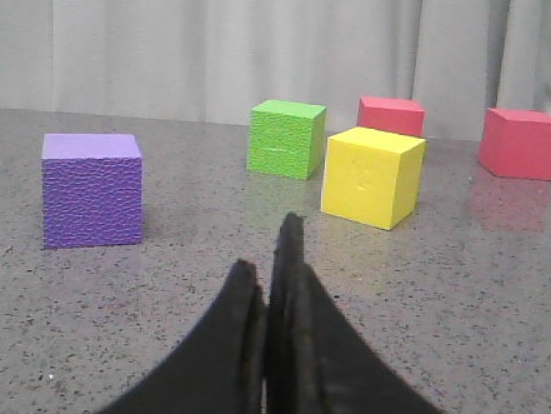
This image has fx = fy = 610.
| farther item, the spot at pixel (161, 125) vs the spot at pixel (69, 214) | The spot at pixel (161, 125). |
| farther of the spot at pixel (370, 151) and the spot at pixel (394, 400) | The spot at pixel (370, 151). |
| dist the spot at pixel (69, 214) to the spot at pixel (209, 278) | 9.9 cm. |
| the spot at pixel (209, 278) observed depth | 37.2 cm. |
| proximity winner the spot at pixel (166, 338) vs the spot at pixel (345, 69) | The spot at pixel (166, 338). |
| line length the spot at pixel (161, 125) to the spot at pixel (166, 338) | 45.1 cm. |
